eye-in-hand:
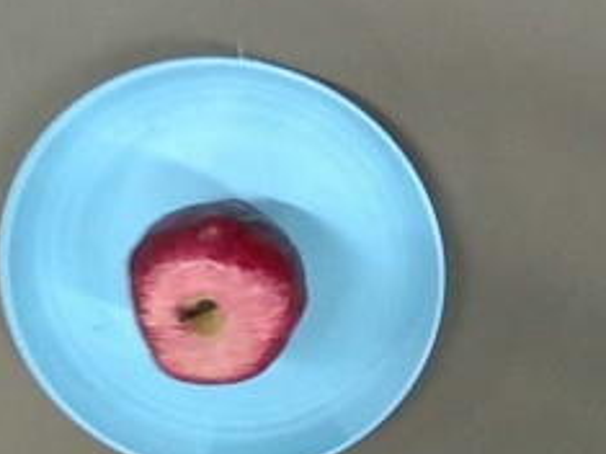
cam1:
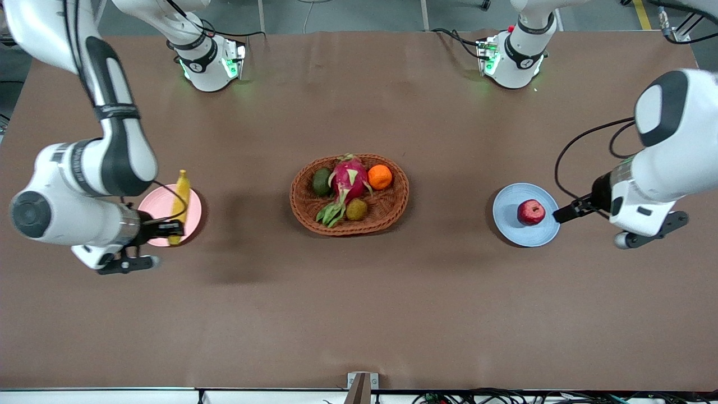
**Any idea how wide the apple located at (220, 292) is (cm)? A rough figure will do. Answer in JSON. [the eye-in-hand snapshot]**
{"estimate_cm": 7}

